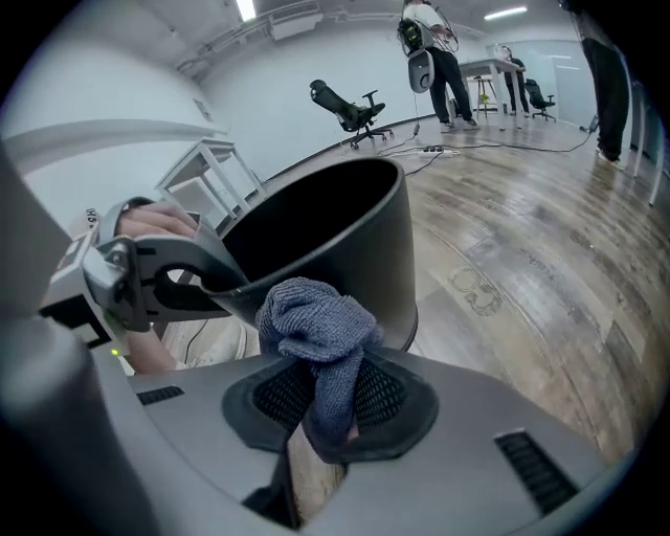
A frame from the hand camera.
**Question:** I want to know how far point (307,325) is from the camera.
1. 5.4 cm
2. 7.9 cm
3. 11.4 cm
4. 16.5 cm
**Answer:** 2

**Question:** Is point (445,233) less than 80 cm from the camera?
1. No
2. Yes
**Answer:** 2

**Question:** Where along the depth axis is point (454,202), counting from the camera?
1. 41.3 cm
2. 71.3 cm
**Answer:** 1

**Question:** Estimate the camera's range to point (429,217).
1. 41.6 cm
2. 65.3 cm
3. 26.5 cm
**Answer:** 1

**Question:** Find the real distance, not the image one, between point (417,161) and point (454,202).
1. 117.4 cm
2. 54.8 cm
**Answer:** 2

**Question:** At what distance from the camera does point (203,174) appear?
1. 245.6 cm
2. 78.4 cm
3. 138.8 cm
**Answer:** 3

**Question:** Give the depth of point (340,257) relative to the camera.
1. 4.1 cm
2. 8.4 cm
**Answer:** 2

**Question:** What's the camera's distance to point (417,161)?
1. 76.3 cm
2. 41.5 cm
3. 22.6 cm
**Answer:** 1

